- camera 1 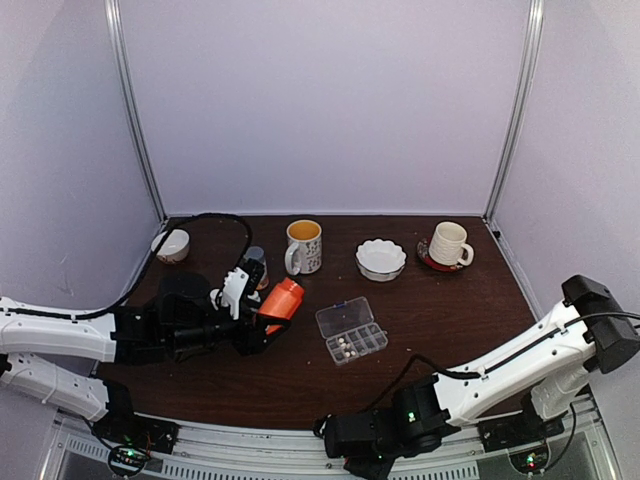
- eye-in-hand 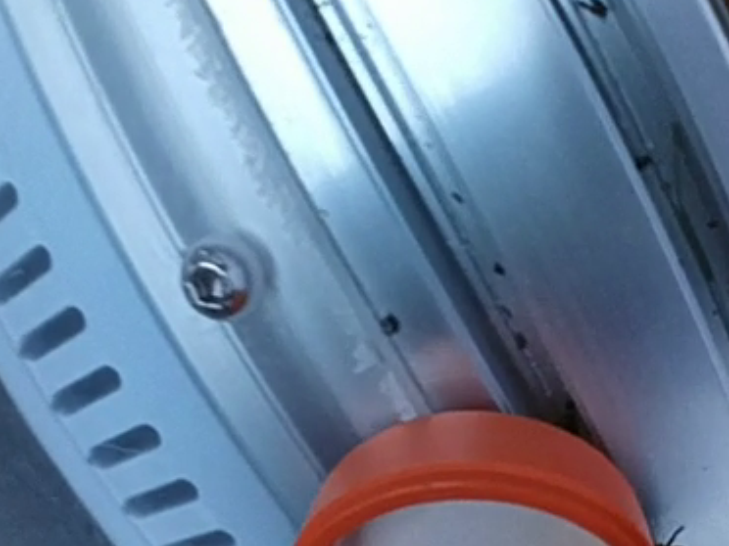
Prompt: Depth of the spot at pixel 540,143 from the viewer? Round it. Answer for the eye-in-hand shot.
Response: I'd say 8 centimeters.

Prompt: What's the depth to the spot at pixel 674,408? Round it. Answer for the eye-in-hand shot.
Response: 9 centimeters or so.

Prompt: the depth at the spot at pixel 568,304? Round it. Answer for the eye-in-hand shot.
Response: Its depth is about 8 centimeters.

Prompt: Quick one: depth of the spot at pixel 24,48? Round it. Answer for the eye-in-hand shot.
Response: 9 centimeters or so.

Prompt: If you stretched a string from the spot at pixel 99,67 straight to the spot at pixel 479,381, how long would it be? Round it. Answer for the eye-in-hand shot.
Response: Straight line: 7 centimeters.

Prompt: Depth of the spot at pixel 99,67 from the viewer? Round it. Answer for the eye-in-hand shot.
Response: 9 centimeters, roughly.

